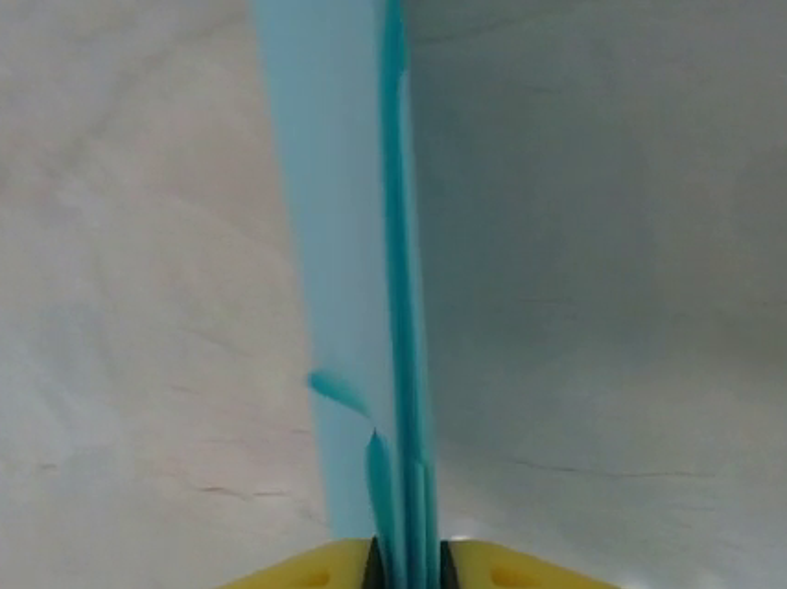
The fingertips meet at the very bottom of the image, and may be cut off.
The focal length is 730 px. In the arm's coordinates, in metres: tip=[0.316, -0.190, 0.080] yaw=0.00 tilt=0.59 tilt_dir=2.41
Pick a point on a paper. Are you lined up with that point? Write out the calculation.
Paper: pixel (327, 6)
Where the gripper would land: (410, 577)
Gap right in the image: about -0.050 m
Gap up in the image: about 0.097 m
Image right, in the arm's axes = (cos(yaw), sin(yaw)) = (cos(0.00), sin(0.00)) = (1.000, 0.000)
Image up, in the arm's axes = (-sin(yaw), cos(yaw)) = (0.000, 1.000)
Move = gap right * image right + gap up * image up = -0.050 * (1.000, 0.000) + 0.097 * (0.000, 1.000) = (-0.050, 0.097) m
Goal = tip + move = (0.316, -0.190) + (-0.050, 0.097) = (0.266, -0.093) m
Length of the move = sqrt((-0.050)^2 + 0.097^2) = 0.109 m
Lined up (within 0.02 m)? 0.109 >= 0.02, so no
